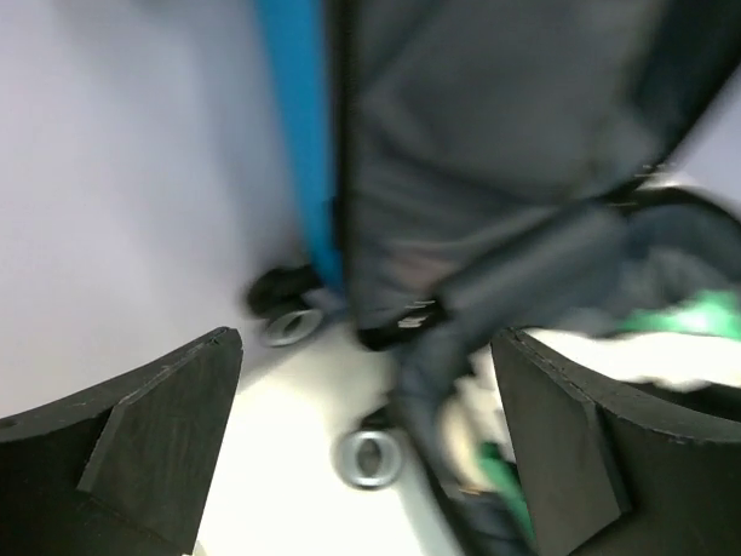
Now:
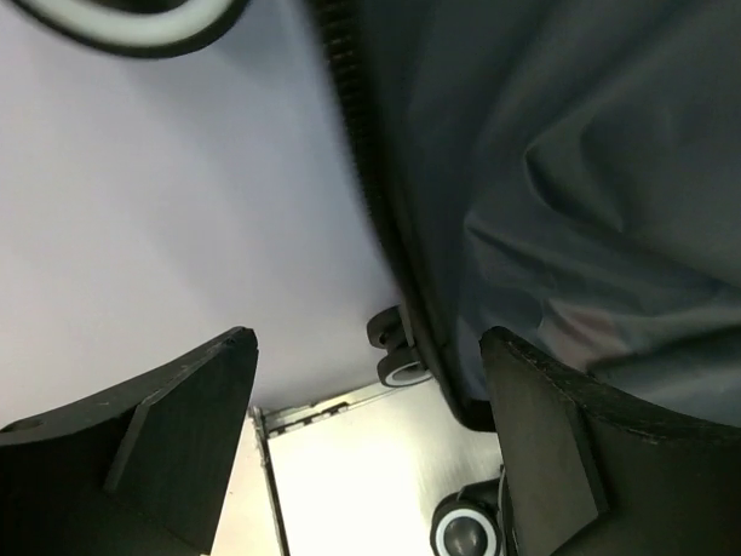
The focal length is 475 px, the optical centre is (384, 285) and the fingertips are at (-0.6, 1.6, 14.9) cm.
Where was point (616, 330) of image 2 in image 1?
[444, 254]
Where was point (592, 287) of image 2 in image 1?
[425, 222]
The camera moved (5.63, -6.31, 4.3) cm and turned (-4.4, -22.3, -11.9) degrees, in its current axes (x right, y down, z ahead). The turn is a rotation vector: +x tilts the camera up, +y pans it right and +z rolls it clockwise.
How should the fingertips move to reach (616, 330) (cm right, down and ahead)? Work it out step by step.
In image 1: (444, 254)
Lens distortion: small
Corrected for the turn = (444, 254) rotated by (4.4, 22.3, 11.9) degrees = (663, 246)
Disparity in y = 246 - 330 = -84 px
Pixels from centre = 246 - 285 = -39 px
Depth = (focal length * move down - pixels from centre * move ahead) / disparity = (475 * (-6.31) - (-39) * 4.3) / (-84) = (-2997.25 - (-167.7)) / (-84) = -2829.55 / (-84) = 33.7 cm
Right of the camera = (x - centre x) * depth / focal length = (616 - 384) * 33.7 / 475 = 16.5 cm
Down from the camera = (y - centre y) * depth / focal length = (330 - 285) * 33.7 / 475 = 3.2 cm
From the fingertips = (right, down, depth) - fingertips = (16.5, 3.2, 33.7) - (-0.6, 1.6, 14.9) = (17.1, 1.6, 18.8) cm
If I closed now, would that point be between the fingertips? no
